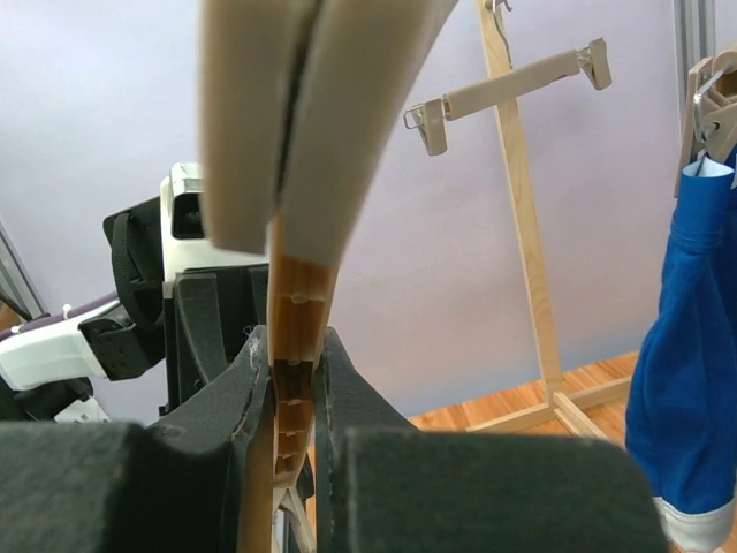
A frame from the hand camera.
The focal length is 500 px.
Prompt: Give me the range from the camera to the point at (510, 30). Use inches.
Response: 27 inches

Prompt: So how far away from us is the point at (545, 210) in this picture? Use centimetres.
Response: 78 centimetres

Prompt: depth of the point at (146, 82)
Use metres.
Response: 0.63 metres

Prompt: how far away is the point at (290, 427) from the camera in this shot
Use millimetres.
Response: 121 millimetres

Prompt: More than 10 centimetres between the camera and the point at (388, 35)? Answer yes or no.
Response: No

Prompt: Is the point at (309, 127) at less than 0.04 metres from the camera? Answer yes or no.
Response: No

